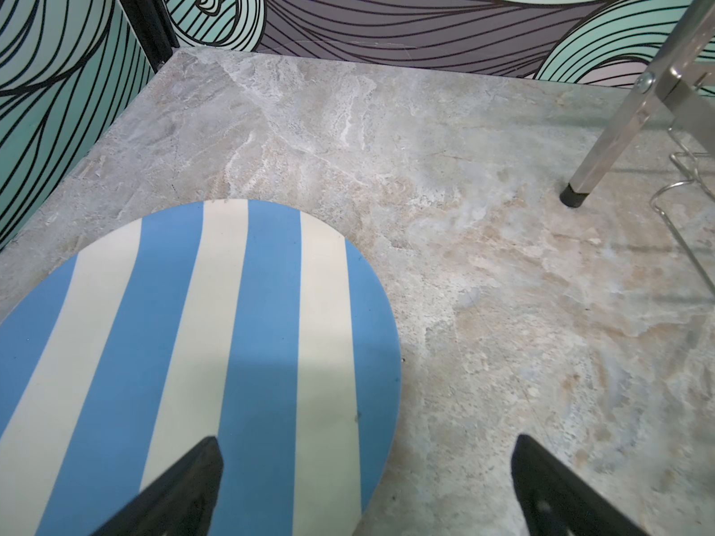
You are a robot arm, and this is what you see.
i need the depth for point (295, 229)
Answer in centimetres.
19.8 centimetres
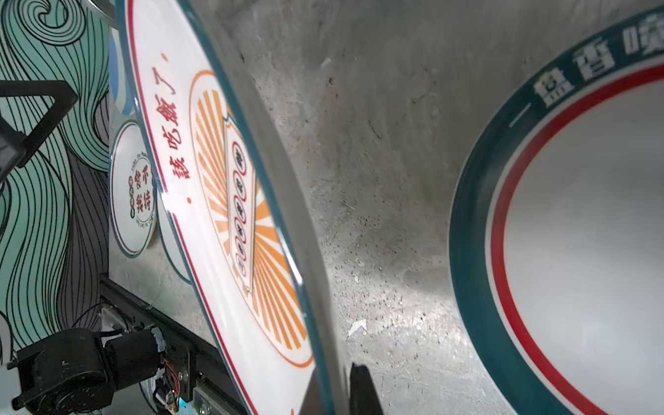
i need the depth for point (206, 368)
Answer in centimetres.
42.9 centimetres
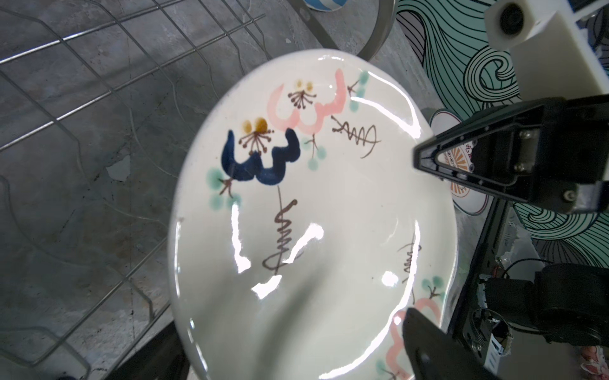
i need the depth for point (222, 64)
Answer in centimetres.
23.2 centimetres
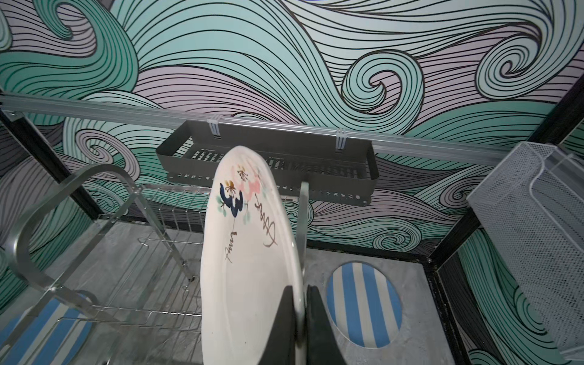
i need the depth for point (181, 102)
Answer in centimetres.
46.3 centimetres
